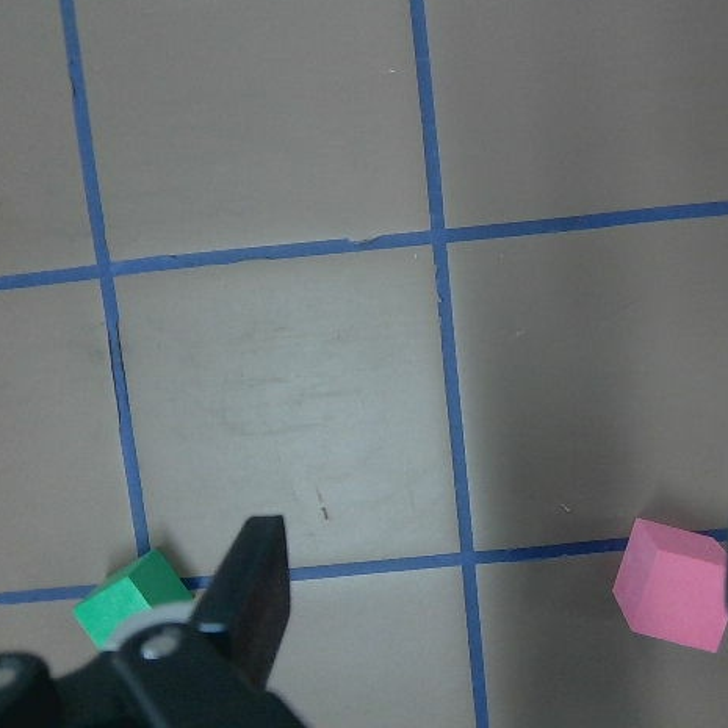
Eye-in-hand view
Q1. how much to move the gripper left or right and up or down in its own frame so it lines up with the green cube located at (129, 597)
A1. Left 9.4 inches, down 7.7 inches.

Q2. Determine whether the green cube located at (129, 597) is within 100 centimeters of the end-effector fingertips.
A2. Yes.

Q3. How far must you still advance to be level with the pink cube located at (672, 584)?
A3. About 11.2 inches.

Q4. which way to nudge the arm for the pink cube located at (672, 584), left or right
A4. Right.

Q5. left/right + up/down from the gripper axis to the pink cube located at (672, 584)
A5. Right 4.8 inches, down 6.8 inches.

